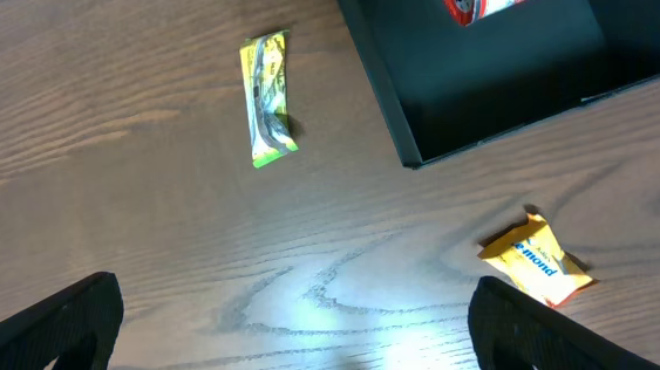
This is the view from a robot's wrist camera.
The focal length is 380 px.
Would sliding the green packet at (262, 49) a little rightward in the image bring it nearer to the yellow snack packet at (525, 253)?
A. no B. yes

B. yes

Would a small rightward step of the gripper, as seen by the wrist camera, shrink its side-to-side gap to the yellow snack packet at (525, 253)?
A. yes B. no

A. yes

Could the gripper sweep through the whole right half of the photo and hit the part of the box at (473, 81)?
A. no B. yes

B. yes

